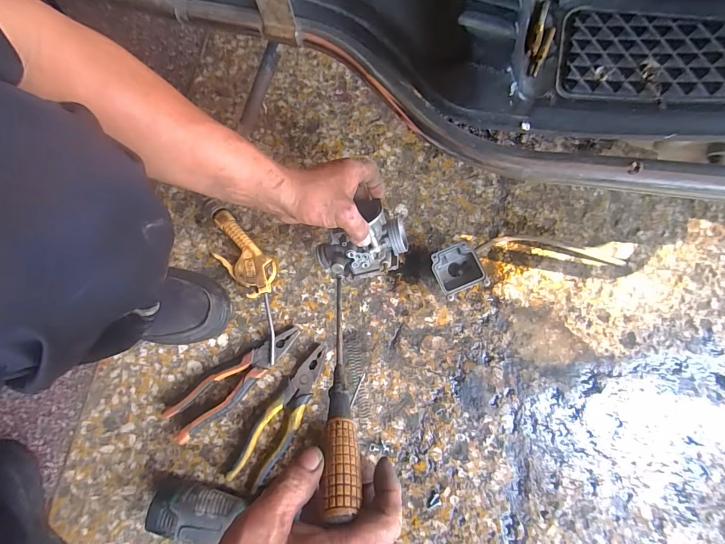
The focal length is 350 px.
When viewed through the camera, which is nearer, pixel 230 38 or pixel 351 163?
pixel 351 163

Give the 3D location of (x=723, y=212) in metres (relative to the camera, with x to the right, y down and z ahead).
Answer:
(0.531, -0.087, 0.512)

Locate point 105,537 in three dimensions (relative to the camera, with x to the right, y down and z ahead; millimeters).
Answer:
(-312, 322, 422)

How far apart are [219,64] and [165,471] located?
60.1cm

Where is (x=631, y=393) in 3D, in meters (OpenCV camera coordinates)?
(0.360, 0.162, 0.464)

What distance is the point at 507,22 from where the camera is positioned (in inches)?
8.10

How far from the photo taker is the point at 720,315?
0.48 m

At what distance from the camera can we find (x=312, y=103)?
21.79 inches

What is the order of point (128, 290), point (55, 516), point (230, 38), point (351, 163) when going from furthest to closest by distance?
point (230, 38) > point (55, 516) > point (351, 163) > point (128, 290)

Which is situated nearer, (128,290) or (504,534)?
(128,290)

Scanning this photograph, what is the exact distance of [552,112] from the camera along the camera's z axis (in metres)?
0.22

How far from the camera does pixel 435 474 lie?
0.44m

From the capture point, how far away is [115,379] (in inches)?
18.12

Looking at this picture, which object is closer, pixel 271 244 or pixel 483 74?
pixel 483 74

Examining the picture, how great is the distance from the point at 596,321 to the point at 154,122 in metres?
0.57

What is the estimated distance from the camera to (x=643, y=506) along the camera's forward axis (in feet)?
1.43

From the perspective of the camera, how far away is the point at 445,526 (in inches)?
16.82

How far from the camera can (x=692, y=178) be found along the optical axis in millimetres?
219

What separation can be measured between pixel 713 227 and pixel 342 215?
1.839 feet

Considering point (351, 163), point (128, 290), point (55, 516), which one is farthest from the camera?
point (55, 516)

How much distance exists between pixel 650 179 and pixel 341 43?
259mm

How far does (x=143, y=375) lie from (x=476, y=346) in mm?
450

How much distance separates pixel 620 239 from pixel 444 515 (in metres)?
0.45
